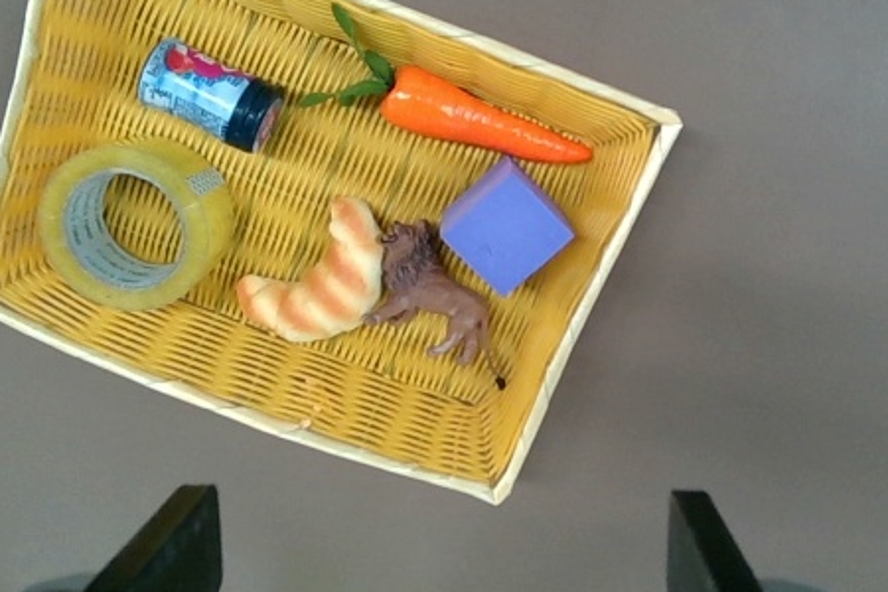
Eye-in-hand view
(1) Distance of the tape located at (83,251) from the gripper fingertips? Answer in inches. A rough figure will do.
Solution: around 17 inches
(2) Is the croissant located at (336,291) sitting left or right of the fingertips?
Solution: left
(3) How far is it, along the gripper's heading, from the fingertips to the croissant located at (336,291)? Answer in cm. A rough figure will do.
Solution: around 36 centimetres
